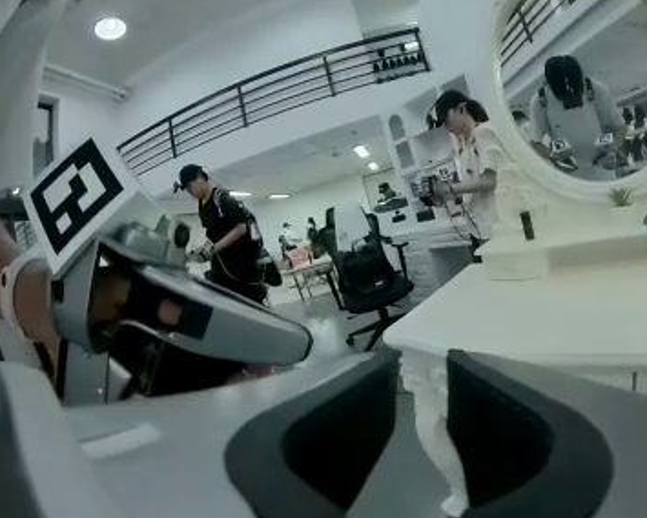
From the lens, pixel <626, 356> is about 21.4 centimetres away.
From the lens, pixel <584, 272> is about 43.9 centimetres away.
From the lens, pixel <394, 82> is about 333.1 centimetres away.
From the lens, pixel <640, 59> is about 23.8 centimetres away.
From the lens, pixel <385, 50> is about 333.6 centimetres away.
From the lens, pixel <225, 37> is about 389.7 centimetres away.
